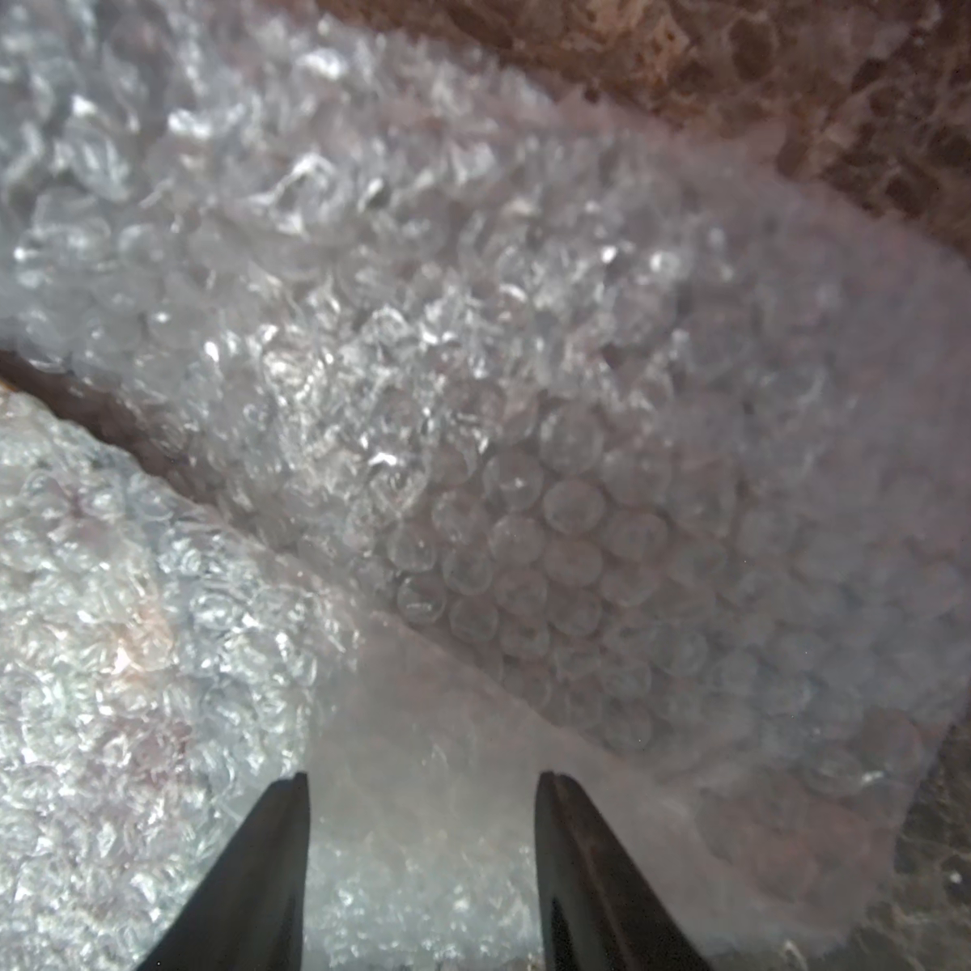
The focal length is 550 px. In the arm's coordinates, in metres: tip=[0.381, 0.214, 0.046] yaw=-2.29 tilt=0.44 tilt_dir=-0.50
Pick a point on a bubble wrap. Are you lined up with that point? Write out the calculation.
Bubble wrap: pixel (629, 413)
Where the gripper would land: (429, 737)
Gap right in the picture ≈ 0.041 m
Gap up in the picture ≈ 0.067 m
Picture right, in the arm's axes = (cos(yaw), sin(yaw)) = (cos(-2.29), sin(-2.29)) = (-0.659, -0.752)
Picture up, in the arm's axes = (-sin(yaw), cos(yaw)) = (0.752, -0.659)
Move = gap right × picture right + gap up × picture up = 0.041 × (-0.659, -0.752) + 0.067 × (0.752, -0.659) = (0.023, -0.075) m
Target = tip + move = (0.381, 0.214) + (0.023, -0.075) = (0.404, 0.139) m
Distance to move = √(0.023² + (-0.075)²) = 0.078 m
Lined up (within 0.02 m)? 0.078 ≥ 0.02, so no
